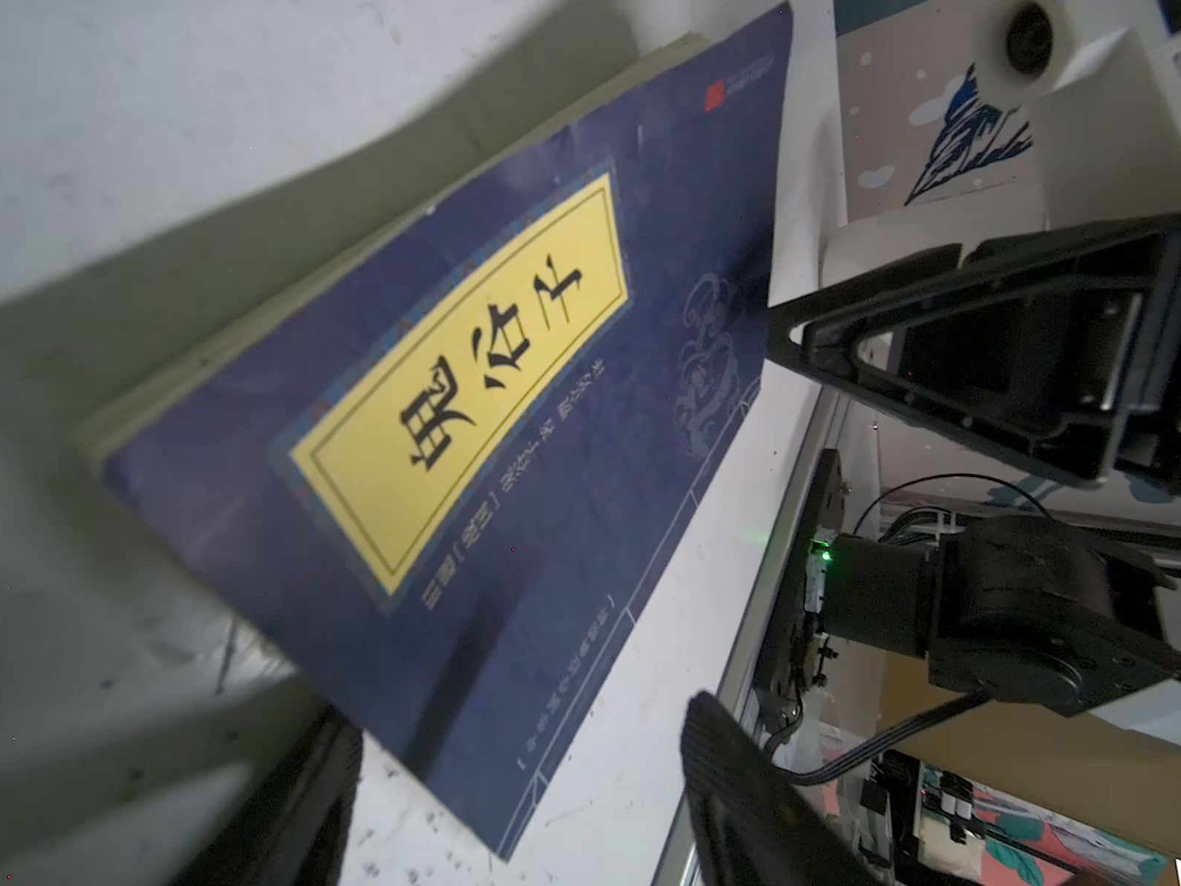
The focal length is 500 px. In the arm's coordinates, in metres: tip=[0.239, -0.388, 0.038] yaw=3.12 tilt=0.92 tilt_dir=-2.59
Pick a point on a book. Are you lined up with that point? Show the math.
Book: at (421, 463)
Spot straight below the gripper: (458, 690)
Offset right in the image ≈ -0.018 m
Offset up in the image ≈ 0.046 m
Image right, in the arm's axes = (cos(yaw), sin(yaw)) = (cos(3.12), sin(3.12)) = (-1.000, 0.022)
Image up, in the arm's axes = (-sin(yaw), cos(yaw)) = (-0.022, -1.000)
Move = offset right * image right + offset up * image up = -0.018 * (-1.000, 0.022) + 0.046 * (-0.022, -1.000) = (0.017, -0.046) m
New position = tip + move = (0.239, -0.388) + (0.017, -0.046) = (0.256, -0.434) m
Distance to move = sqrt(0.017^2 + (-0.046)^2) = 0.049 m
Lined up (within 0.02 m)? 0.049 >= 0.02, so no
